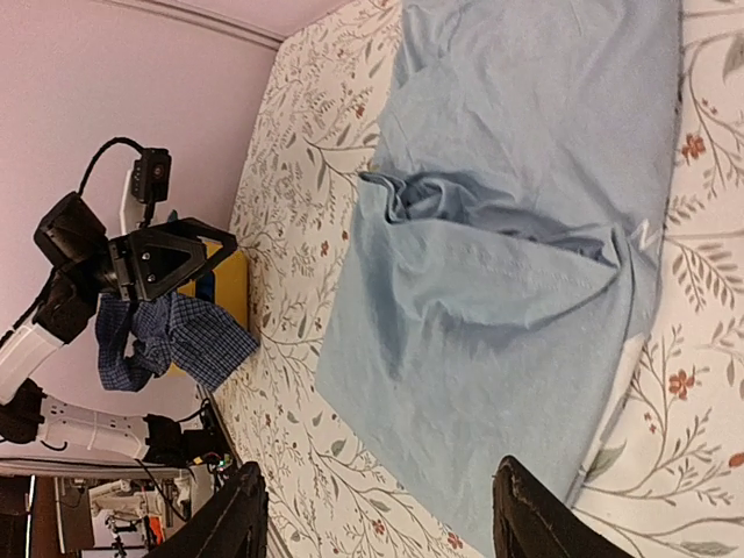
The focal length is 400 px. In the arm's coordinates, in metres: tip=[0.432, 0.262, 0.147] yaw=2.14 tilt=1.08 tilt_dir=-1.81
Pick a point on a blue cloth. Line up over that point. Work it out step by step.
Blue cloth: pixel (500, 276)
Going straight down, the gripper lands at: (590, 414)
Gap right in the image ≈ -0.038 m
Gap up in the image ≈ 0.079 m
Image right, in the arm's axes = (cos(yaw), sin(yaw)) = (cos(2.14), sin(2.14)) = (-0.539, 0.842)
Image up, in the arm's axes = (-sin(yaw), cos(yaw)) = (-0.842, -0.539)
Move = gap right × image right + gap up × image up = -0.038 × (-0.539, 0.842) + 0.079 × (-0.842, -0.539) = (-0.046, -0.075) m
Target = tip + move = (0.432, 0.262) + (-0.046, -0.075) = (0.386, 0.187) m
Distance to move = √((-0.046)² + (-0.075)²) = 0.088 m
Lined up to begin with (within 0.02 m)? 0.088 ≥ 0.02, so no
